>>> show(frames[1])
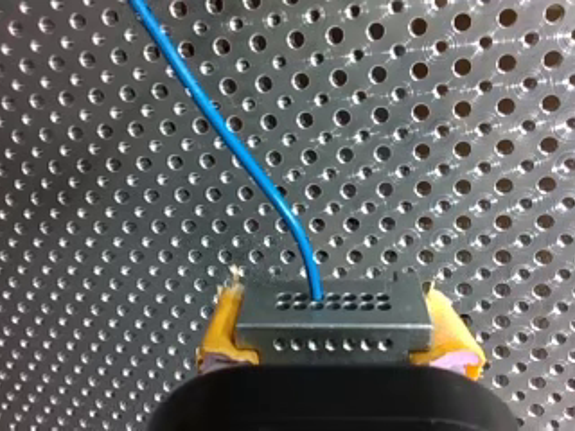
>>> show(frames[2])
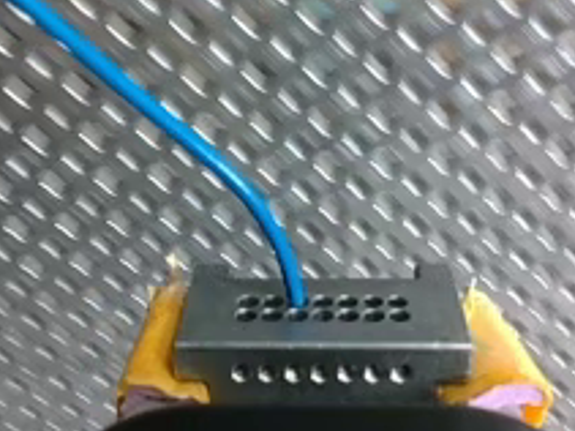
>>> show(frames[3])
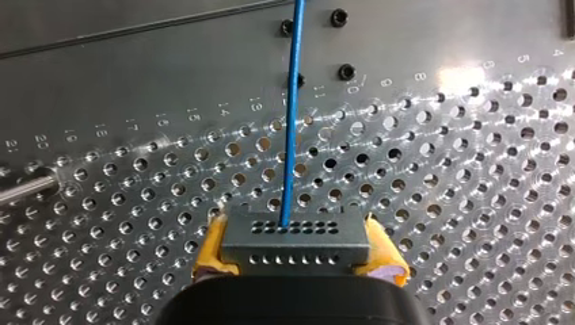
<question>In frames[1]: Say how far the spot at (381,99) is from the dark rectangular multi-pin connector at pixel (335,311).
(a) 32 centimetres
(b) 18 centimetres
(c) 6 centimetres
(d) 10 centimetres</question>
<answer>(b)</answer>
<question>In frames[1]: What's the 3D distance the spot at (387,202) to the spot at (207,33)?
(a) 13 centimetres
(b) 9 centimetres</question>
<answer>(a)</answer>
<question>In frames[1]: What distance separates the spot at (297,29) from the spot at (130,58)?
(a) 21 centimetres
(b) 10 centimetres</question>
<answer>(b)</answer>
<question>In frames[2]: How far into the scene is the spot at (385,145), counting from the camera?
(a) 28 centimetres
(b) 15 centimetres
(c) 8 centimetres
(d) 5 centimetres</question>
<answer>(a)</answer>
